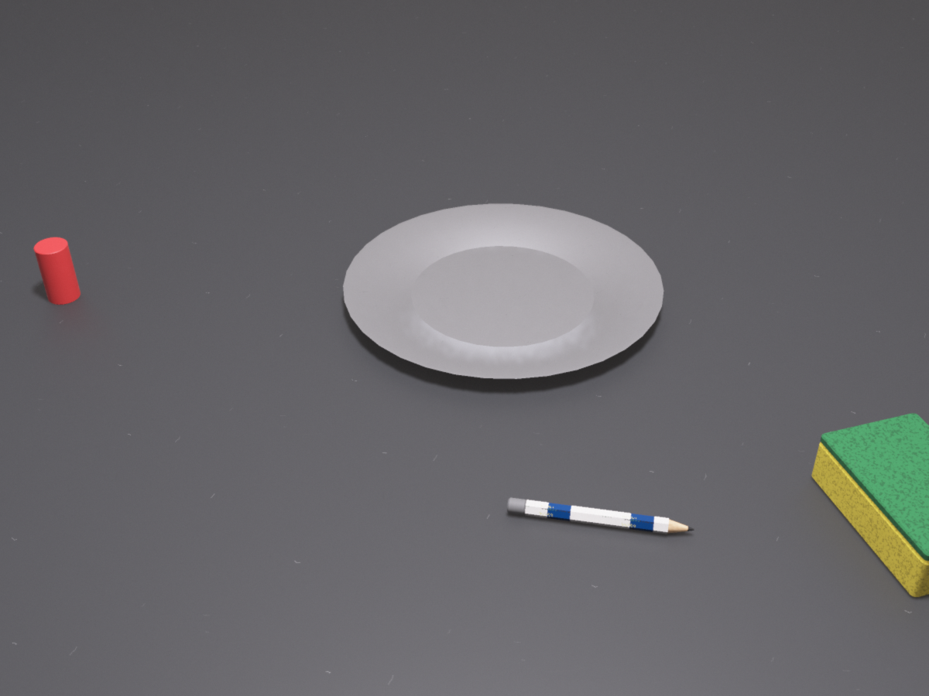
camera range to the pencil at (x=594, y=516): 690 millimetres
deeper of the surface at (x=419, y=70) and the surface at (x=598, y=278): The surface at (x=419, y=70)
the plate at (x=503, y=291) depth: 909 millimetres
distance the plate at (x=503, y=291) to the pencil at (x=594, y=516): 273 millimetres
the cylinder at (x=57, y=271) camera range: 886 millimetres
range to the surface at (x=361, y=178): 1083 millimetres
front-most of the surface at (x=531, y=248), the surface at (x=680, y=142): The surface at (x=531, y=248)
